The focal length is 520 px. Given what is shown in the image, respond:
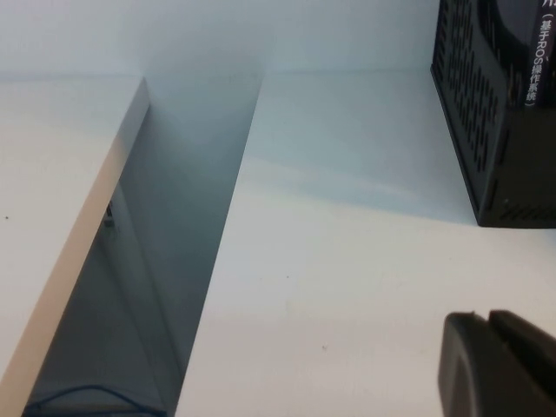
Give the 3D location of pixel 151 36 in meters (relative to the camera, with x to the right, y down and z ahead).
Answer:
(-0.134, -0.195, 0.576)

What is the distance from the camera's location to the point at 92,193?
454mm

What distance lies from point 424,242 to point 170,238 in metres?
0.465

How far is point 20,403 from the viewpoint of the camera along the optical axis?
0.324m

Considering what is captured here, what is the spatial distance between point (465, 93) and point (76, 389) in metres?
0.901

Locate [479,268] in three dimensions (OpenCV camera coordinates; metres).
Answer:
(0.137, 0.036, 0.353)

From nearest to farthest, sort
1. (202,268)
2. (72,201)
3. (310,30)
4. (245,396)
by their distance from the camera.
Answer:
(245,396) < (72,201) < (310,30) < (202,268)

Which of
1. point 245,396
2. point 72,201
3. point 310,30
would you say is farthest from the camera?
point 310,30

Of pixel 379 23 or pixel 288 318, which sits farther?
pixel 379 23

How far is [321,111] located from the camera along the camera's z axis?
1.736 feet

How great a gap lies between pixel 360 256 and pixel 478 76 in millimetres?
163

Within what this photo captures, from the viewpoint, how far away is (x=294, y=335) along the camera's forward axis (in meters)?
0.318

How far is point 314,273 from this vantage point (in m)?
0.357

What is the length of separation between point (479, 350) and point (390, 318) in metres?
0.239

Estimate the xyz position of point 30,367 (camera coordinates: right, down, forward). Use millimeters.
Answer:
(-156, 98, 339)

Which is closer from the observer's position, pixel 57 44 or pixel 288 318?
pixel 288 318

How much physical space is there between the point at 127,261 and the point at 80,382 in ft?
1.353

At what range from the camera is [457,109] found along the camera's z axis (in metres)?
0.464

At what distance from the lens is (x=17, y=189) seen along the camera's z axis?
454 millimetres

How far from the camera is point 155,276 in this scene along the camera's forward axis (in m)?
0.816

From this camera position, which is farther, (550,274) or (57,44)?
(57,44)

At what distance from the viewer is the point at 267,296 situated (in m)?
0.344

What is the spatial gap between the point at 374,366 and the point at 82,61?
1.589ft
